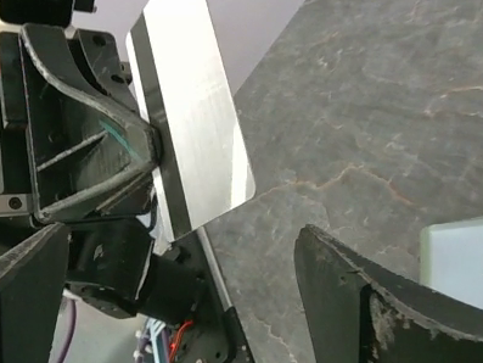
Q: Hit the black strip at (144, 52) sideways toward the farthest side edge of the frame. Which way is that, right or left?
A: right
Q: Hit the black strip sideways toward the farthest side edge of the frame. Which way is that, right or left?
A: right
